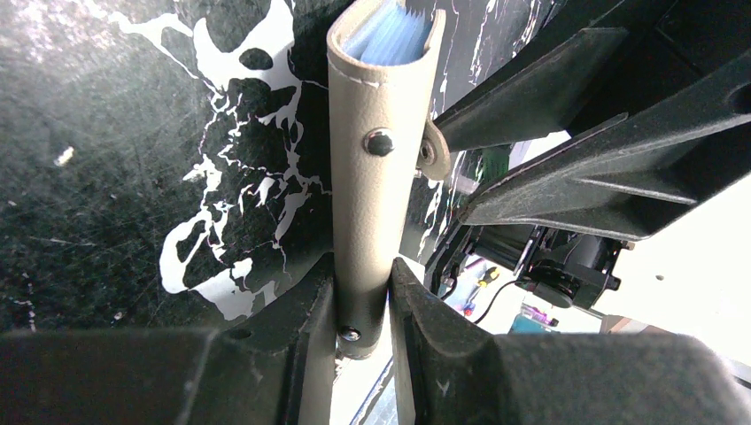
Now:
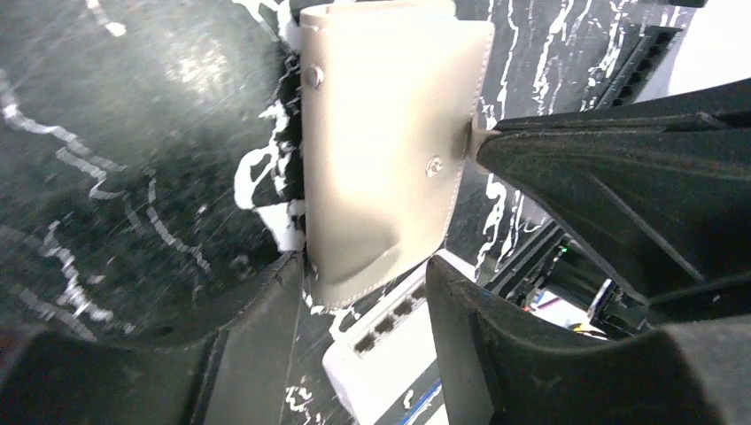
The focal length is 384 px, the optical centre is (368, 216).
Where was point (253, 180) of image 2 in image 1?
[183, 259]
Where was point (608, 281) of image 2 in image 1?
[530, 241]
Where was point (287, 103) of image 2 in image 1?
[218, 154]
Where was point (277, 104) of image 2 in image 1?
[205, 158]
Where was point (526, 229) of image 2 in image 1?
[458, 205]
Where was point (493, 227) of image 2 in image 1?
[433, 213]
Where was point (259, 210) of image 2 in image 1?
[196, 288]
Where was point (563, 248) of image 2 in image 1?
hidden
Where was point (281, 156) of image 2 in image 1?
[216, 219]
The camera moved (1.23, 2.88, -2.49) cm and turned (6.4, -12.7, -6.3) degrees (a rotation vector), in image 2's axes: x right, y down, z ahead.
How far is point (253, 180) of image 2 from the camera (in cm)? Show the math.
In image 1: (183, 259)
Lens distortion: small
Without the rotation = (183, 259) rotated by (-6.4, 12.7, 6.3) degrees = (272, 283)
Shift in y = 283 - 180 = 103 px
Pixels from centre = 283 - 216 = 67 px
Depth = (focal length * move down - pixels from centre * move ahead) / shift = (384 * 2.88 - 67 * (-2.49)) / 103 = (1105.92 - (-166.83)) / 103 = 1272.75 / 103 = 12.4 cm
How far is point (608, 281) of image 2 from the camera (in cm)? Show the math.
In image 1: (530, 241)
Lens distortion: small
Without the rotation = (530, 241) rotated by (-6.4, 12.7, 6.3) degrees = (640, 317)
Shift in y = 317 - 281 = 36 px
Pixels from centre = 317 - 216 = 101 px
Depth = (focal length * move down - pixels from centre * move ahead) / shift = (384 * 2.88 - 101 * (-2.49)) / 36 = (1105.92 - (-251.49)) / 36 = 1357.41 / 36 = 37.7 cm
